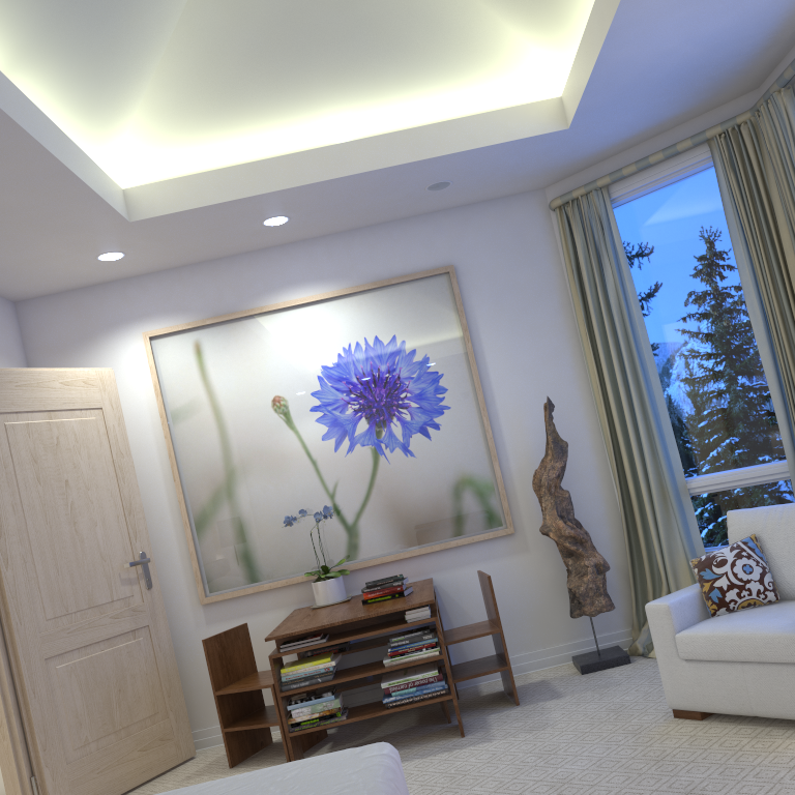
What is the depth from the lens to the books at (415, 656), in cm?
402.3
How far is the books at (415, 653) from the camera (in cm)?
402.8
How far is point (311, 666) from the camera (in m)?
3.998
